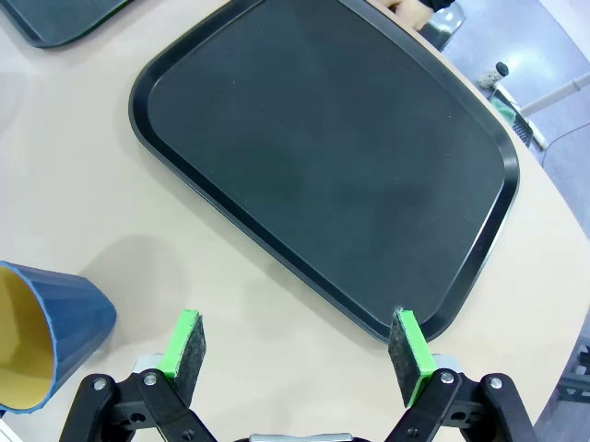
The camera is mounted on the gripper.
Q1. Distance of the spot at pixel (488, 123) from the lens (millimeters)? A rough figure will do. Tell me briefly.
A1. 314 millimetres from the camera.

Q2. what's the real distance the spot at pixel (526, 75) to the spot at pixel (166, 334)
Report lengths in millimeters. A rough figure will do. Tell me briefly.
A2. Roughly 2203 millimetres in a straight line.

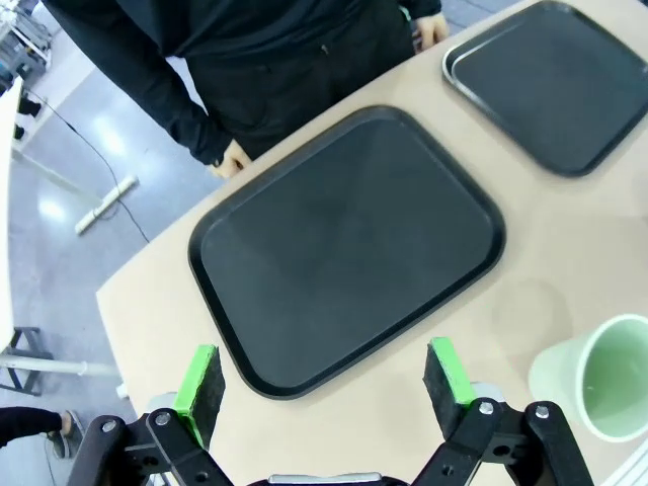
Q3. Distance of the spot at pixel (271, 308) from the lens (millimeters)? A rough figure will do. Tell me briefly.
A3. 423 millimetres from the camera.

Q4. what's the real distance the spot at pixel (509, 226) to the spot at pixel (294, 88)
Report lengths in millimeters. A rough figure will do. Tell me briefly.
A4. Roughly 342 millimetres in a straight line.

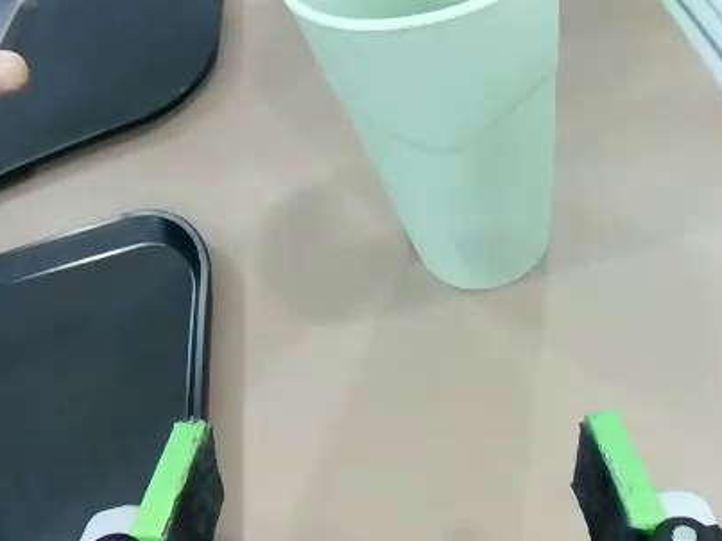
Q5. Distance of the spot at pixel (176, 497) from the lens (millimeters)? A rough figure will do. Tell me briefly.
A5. 108 millimetres from the camera.

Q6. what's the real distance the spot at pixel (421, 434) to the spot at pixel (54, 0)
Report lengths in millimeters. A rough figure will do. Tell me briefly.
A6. Roughly 613 millimetres in a straight line.

